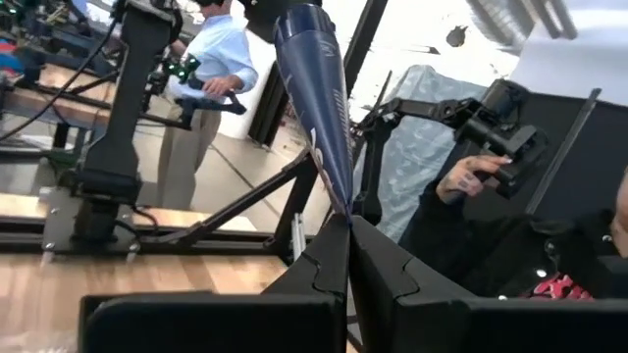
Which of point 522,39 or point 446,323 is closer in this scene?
point 446,323

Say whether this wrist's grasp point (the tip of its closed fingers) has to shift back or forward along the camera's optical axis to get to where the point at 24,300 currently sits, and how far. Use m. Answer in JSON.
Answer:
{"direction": "forward", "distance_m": 0.277}

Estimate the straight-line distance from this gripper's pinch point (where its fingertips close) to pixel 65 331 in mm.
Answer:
430

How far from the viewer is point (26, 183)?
186.8cm

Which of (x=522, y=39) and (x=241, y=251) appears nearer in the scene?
(x=241, y=251)

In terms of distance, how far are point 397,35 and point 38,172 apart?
12.578ft

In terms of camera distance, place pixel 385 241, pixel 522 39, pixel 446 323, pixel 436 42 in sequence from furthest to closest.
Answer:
pixel 436 42 → pixel 522 39 → pixel 385 241 → pixel 446 323

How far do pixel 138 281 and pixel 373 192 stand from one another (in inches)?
22.58

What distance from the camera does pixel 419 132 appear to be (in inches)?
91.48

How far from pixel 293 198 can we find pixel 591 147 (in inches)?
45.07

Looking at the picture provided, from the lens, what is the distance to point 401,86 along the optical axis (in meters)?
2.415

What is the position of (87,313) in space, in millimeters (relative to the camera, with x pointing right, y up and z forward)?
(-252, -148, 347)

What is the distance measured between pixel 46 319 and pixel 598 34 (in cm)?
419.9

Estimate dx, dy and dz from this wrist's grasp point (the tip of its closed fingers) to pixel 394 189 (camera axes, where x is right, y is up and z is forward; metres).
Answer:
(0.590, -0.058, 2.317)

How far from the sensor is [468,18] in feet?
11.865

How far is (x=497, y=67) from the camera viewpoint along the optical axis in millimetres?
3507

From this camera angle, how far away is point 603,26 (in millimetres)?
2920

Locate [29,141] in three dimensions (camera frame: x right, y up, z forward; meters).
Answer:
(-2.033, 0.269, 2.233)

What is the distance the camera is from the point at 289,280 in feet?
0.205

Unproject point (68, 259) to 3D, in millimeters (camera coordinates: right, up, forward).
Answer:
(-377, -121, 477)

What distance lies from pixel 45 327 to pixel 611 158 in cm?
155.9

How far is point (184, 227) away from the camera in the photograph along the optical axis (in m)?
0.638

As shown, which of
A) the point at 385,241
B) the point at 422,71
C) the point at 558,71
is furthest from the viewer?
the point at 558,71

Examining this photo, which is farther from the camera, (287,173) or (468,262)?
(468,262)

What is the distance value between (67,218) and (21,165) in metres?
2.127

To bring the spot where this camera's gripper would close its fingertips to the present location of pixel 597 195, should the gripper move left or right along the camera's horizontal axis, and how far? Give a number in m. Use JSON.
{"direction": "right", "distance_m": 0.973}

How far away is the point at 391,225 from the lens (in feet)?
7.929
